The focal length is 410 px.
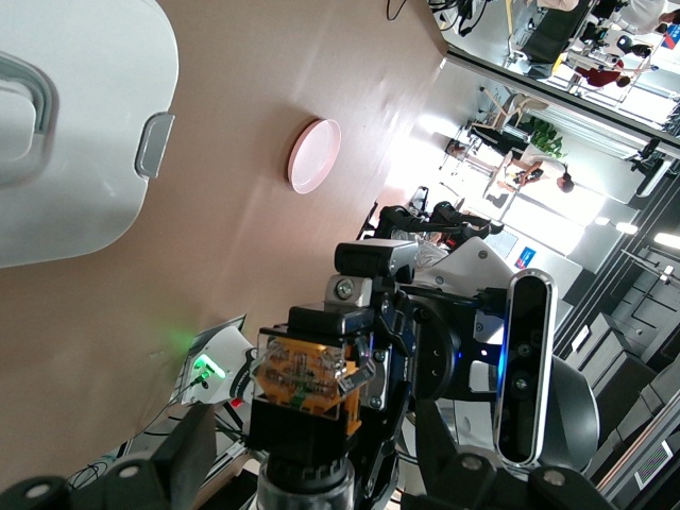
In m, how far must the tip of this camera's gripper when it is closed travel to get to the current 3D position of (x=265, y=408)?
0.03

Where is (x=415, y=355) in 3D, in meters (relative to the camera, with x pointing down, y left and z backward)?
(0.062, -0.047, -0.268)

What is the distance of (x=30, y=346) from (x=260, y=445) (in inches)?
22.56

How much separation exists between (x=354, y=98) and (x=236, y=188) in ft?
1.34

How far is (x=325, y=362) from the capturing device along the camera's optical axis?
0.17 metres

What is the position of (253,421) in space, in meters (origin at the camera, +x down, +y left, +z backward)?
(0.072, 0.040, -0.182)

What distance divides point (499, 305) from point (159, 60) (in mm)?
334

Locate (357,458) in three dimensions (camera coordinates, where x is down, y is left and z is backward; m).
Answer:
(0.109, -0.008, -0.224)

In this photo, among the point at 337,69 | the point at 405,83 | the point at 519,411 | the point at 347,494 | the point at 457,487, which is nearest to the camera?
the point at 457,487

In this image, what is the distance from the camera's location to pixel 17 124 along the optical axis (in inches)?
11.08

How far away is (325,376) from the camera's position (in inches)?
6.73

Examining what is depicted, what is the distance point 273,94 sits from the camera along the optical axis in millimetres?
746

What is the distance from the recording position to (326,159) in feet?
3.40

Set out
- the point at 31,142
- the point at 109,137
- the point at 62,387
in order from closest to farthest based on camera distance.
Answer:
the point at 31,142 → the point at 109,137 → the point at 62,387

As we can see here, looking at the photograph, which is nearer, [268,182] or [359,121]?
[268,182]

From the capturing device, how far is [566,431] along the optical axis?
30.9cm

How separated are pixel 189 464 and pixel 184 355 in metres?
0.90

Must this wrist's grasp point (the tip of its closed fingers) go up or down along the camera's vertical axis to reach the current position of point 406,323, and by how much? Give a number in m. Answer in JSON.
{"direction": "up", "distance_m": 0.025}

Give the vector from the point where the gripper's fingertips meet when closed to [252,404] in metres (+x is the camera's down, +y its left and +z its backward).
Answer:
(0.002, 0.030, -0.018)

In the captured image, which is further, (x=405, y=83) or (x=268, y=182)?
(x=405, y=83)

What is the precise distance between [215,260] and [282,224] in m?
0.22

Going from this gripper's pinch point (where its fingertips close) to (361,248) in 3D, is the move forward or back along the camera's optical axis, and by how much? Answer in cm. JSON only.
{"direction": "forward", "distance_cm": 6.0}

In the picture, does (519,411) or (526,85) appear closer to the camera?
(519,411)

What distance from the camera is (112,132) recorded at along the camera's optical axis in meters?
0.34

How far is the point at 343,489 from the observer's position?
17.6 centimetres

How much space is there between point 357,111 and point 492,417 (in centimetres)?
91.8

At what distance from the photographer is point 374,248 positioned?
0.22 meters
